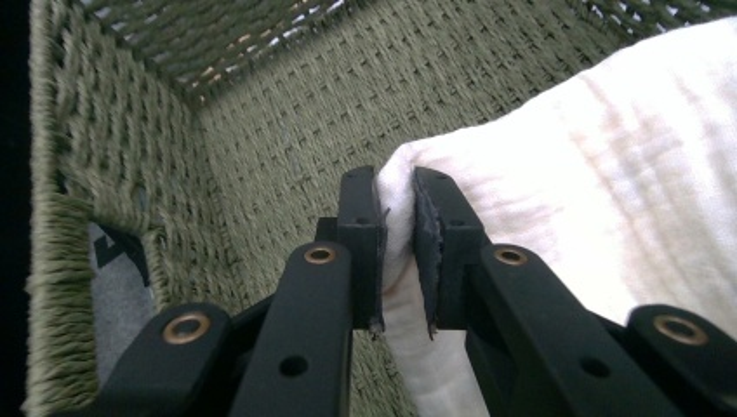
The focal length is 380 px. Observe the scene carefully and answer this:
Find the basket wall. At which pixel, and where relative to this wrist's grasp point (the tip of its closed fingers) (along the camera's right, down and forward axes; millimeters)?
[287, 113], offset (-63, -69, 138)

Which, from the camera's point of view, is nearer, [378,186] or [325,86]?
[378,186]

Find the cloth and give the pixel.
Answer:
[609, 183]

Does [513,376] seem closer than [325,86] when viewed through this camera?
Yes

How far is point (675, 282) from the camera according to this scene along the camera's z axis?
92mm

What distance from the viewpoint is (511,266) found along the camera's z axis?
71mm

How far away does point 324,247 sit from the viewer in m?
0.08

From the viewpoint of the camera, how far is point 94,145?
0.16 metres

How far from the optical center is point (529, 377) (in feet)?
0.18

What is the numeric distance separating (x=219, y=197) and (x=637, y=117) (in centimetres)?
22.1

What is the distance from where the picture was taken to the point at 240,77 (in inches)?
10.86

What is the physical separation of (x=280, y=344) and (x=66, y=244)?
117 millimetres

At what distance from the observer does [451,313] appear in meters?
0.08

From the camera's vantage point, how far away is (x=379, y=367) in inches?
7.08

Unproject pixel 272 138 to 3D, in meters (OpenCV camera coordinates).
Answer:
(-0.062, -0.046, 0.248)

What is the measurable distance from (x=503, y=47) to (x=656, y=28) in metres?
0.07

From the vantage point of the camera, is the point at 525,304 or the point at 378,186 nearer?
the point at 525,304

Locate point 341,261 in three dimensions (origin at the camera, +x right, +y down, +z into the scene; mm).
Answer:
(-5, 11, 74)

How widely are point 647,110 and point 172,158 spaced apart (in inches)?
8.77
